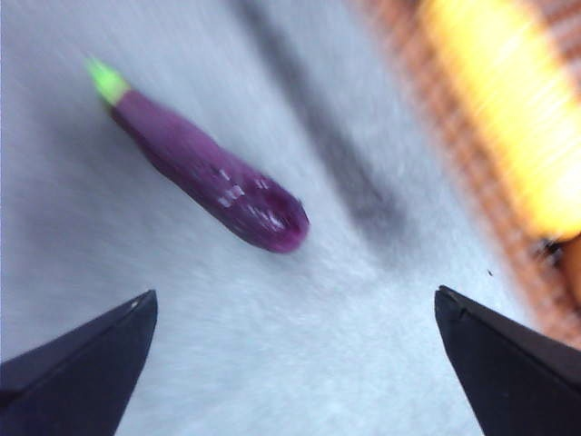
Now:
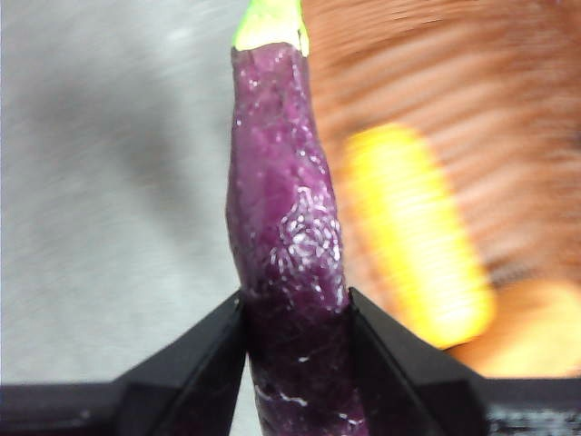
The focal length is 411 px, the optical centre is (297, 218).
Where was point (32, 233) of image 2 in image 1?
[24, 119]
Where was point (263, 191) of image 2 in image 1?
moved
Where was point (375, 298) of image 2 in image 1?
[454, 168]
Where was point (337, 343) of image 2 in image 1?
moved
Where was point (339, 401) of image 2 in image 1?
moved
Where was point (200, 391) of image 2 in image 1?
on the gripper
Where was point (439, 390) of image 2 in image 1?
on the gripper
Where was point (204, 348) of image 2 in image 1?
on the gripper
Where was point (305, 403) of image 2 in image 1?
moved
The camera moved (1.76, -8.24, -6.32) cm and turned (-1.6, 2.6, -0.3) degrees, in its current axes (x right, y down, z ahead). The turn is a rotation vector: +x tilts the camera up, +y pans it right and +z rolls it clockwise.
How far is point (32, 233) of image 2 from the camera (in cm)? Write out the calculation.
In image 1: (24, 119)
Lens distortion: small
With the camera's turn undone = (24, 119) rotated by (1.6, -2.6, 0.3) degrees = (-5, 102)
Parallax in y = 102 - 233 = -131 px
Pixels from centre = 102 - 218 = -116 px
Depth = (focal length * move down - pixels from centre * move ahead) / parallax = (411 * (-8.24) - (-116) * (-6.32)) / (-131) = (-3386.64 - 733.12) / (-131) = -4119.76 / (-131) = 31.4 cm
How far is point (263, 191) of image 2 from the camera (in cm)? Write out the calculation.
In image 1: it moved, so can't triangulate
Estimated depth ~ 10.5 cm
